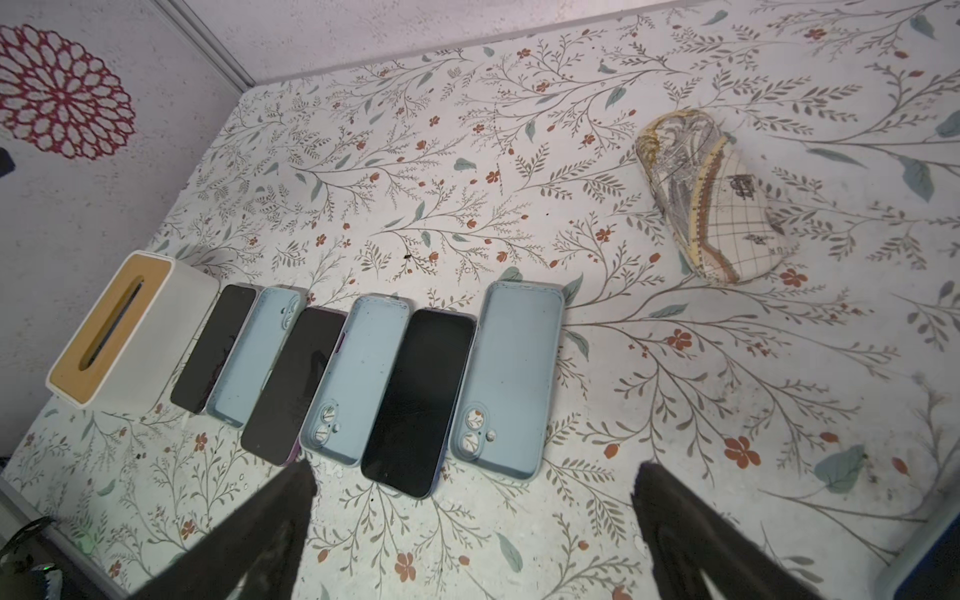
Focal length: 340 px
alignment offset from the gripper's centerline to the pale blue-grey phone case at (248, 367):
Left by 27 centimeters / down by 16 centimeters
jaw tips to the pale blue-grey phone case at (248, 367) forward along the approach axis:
25 centimeters
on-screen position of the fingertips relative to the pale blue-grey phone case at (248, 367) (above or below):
Below
